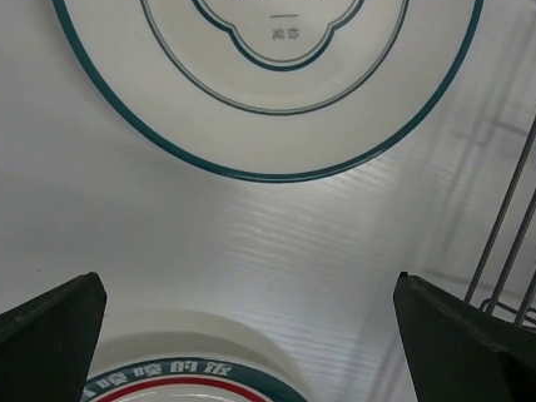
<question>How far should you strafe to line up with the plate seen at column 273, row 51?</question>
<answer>0.010 meters to the right</answer>
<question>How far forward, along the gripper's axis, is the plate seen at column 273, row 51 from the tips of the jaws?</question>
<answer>0.133 meters</answer>
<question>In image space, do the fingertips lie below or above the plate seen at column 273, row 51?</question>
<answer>below</answer>
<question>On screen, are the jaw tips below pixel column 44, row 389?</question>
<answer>no</answer>
